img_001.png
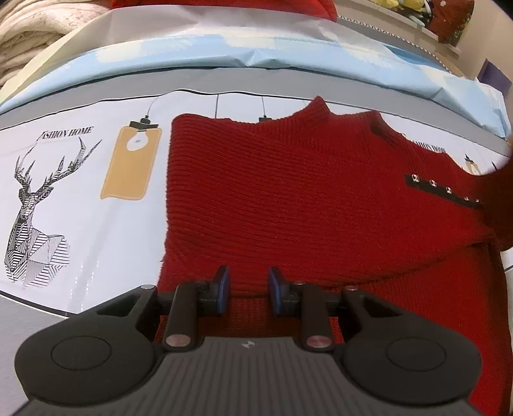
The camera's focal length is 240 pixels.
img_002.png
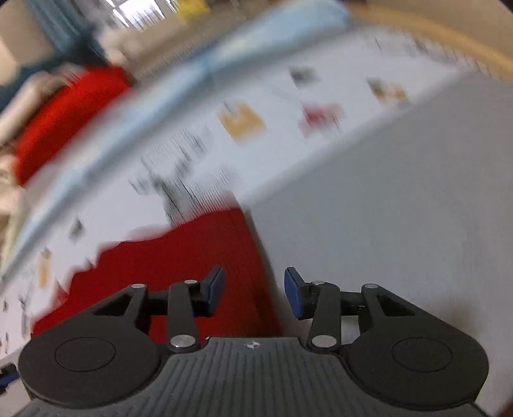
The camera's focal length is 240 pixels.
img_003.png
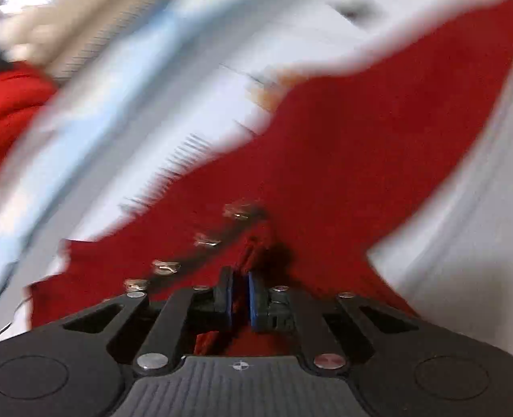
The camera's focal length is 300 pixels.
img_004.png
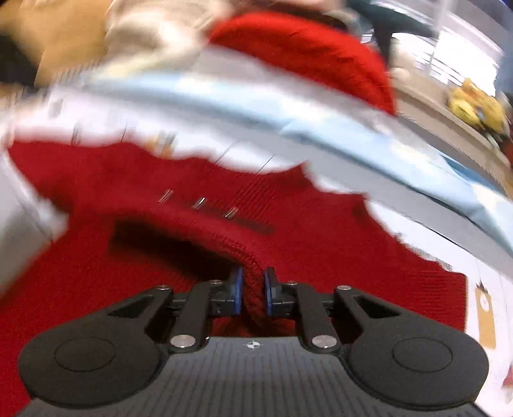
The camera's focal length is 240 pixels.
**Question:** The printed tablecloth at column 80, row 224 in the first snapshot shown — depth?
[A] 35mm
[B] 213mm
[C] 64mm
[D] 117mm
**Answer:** B

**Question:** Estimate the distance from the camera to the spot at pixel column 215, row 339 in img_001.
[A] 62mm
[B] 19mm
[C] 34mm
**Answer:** A

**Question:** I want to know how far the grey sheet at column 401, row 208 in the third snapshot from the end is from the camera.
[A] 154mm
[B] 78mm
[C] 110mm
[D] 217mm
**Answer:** D

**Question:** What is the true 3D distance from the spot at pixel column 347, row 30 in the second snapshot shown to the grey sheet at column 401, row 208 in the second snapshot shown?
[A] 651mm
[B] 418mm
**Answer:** A

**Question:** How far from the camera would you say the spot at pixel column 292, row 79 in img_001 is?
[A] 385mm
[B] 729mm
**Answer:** A

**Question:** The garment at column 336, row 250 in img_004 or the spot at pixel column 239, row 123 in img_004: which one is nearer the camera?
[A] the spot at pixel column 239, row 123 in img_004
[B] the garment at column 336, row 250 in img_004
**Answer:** B

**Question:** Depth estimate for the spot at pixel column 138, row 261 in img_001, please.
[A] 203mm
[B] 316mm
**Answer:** A

